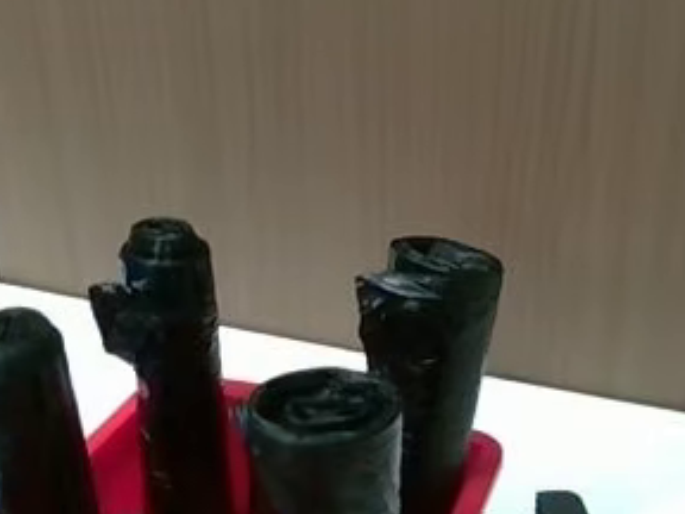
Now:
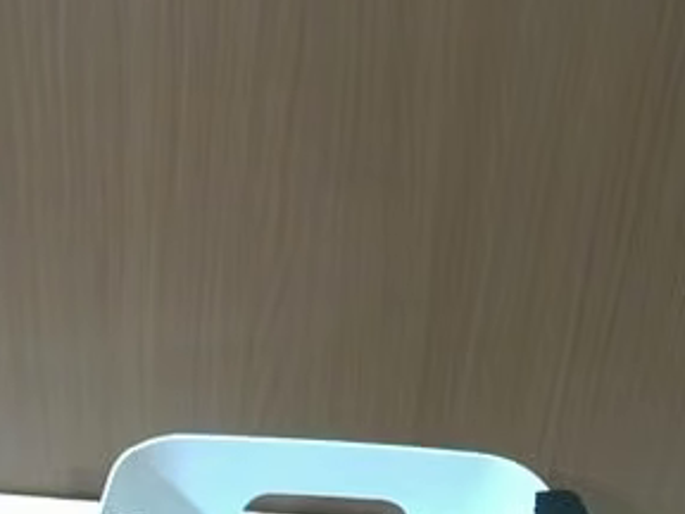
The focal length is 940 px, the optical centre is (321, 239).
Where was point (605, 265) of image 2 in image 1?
out of view
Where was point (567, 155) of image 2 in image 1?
out of view
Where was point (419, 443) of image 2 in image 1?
out of view
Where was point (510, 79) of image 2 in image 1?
out of view
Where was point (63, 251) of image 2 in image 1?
out of view
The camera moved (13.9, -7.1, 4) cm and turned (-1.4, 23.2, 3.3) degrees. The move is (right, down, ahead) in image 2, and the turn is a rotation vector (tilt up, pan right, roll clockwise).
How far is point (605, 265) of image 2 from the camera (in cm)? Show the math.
In image 1: out of view, so can't triangulate
Depth by eye ≈ 49.0 cm
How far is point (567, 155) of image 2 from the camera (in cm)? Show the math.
In image 1: out of view, so can't triangulate
Depth by eye ≈ 46.5 cm
